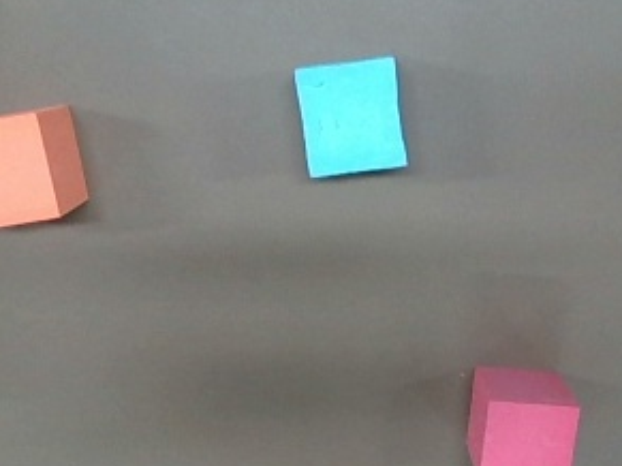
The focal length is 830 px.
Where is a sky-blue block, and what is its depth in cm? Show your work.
Position in the image: (351, 112)
Endpoints: (344, 62), (357, 172)
Apparent size = sqrt((357 - 344)^2 + (172 - 62)^2) = 111 px
Real size: about 6.2 cm
Depth = focal length * real size / apparent size = 830 * 6.2 / 111 = 46.4 cm
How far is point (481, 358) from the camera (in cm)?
57.0
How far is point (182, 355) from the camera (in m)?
0.569
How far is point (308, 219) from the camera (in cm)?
54.5
